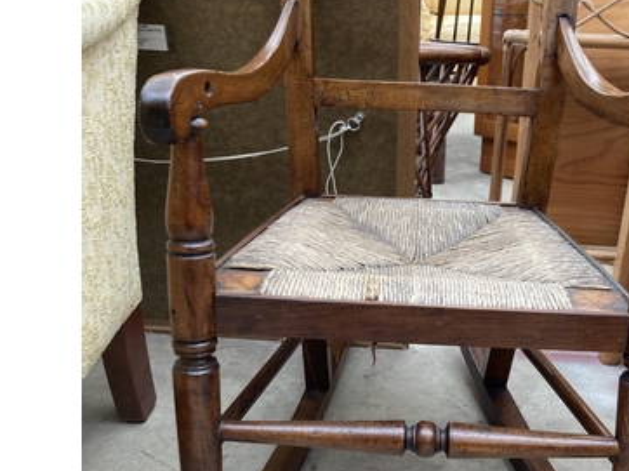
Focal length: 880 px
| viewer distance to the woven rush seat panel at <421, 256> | 111.6cm |
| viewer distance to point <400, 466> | 133.2cm |
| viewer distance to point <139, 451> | 133.9cm |
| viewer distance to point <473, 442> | 98.2cm |
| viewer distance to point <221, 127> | 158.6cm |
